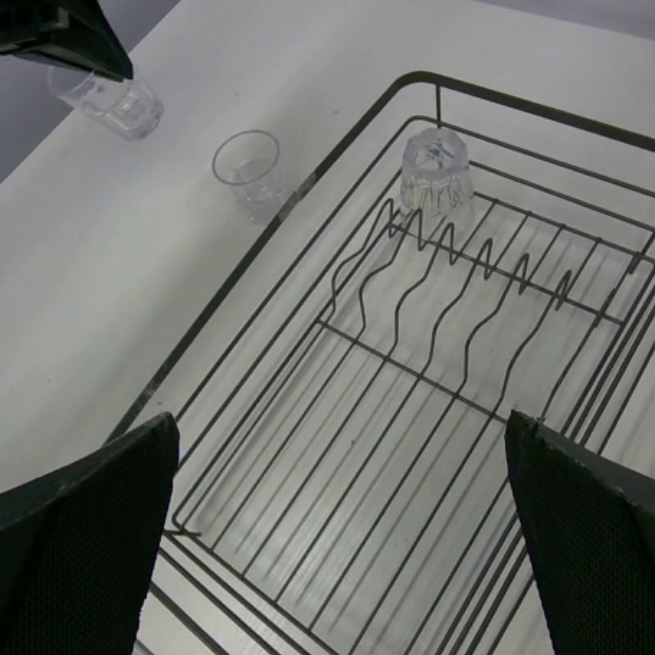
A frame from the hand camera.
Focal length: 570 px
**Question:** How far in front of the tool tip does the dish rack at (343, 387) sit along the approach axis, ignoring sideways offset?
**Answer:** 18.9 cm.

